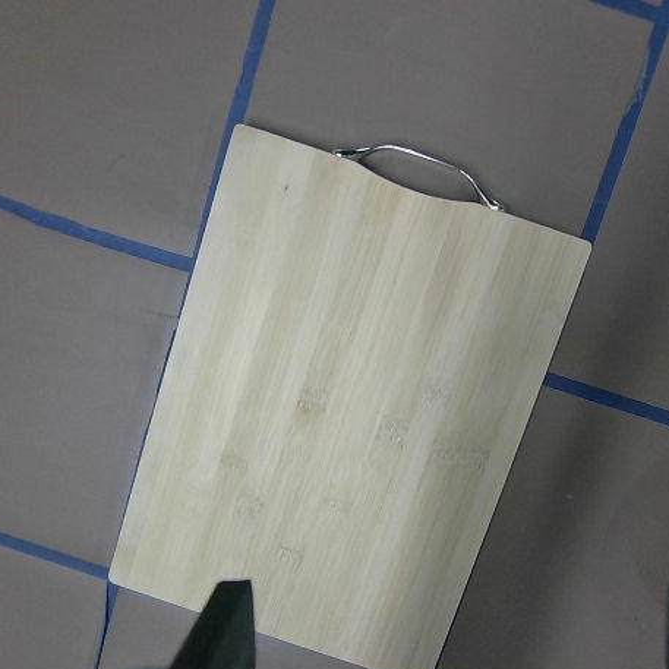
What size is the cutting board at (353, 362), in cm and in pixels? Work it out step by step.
Actual span ≈ 32.7 cm
Edges: (263, 631), (412, 190)
Span in pixels = √((412 - 263)² + (631 - 190)²) = 465 px
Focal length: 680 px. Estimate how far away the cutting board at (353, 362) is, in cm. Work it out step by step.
Distance = focal length · actual span / span in pixels = 680 · 32.7 / 465 = 47.8 cm
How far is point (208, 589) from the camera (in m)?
0.485
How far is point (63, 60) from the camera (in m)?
0.444
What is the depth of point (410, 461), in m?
0.467
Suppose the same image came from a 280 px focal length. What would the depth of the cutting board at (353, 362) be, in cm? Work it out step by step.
Distance = focal length · actual span / span in pixels = 280 · 32.7 / 465 = 19.7 cm
